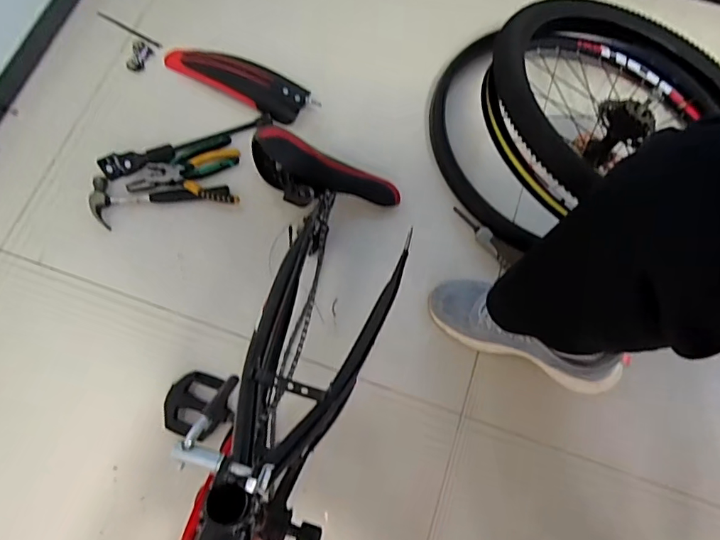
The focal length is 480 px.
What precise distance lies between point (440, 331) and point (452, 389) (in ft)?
0.296

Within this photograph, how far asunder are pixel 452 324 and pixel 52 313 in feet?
2.082

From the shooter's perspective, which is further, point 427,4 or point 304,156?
point 427,4

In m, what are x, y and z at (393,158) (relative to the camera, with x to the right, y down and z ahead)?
(0.061, -0.201, 0.865)

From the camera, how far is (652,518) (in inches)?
27.36

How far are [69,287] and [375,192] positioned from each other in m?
0.518

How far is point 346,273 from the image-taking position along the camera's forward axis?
800mm

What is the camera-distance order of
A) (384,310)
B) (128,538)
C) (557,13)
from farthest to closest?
(557,13), (128,538), (384,310)

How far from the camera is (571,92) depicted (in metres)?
0.811

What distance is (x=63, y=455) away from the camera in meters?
0.699

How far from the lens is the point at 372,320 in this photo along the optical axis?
53.4cm

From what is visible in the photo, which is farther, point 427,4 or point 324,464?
point 427,4

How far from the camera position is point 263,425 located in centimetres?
57.2

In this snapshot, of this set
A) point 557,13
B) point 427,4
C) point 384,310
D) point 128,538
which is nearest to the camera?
point 384,310

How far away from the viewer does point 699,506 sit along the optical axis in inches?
27.73

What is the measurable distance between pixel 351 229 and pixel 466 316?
9.65 inches

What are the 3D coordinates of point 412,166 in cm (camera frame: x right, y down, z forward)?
(9.5, -18.5, 86.2)

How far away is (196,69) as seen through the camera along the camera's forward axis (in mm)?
857

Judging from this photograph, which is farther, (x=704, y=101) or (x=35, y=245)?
(x=704, y=101)

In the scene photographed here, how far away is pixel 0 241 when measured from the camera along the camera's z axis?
78.3 centimetres

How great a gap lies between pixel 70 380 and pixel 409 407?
0.526 meters

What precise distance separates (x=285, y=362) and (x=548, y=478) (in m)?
0.432

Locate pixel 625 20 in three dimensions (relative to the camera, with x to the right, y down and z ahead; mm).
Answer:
(496, -467, 898)
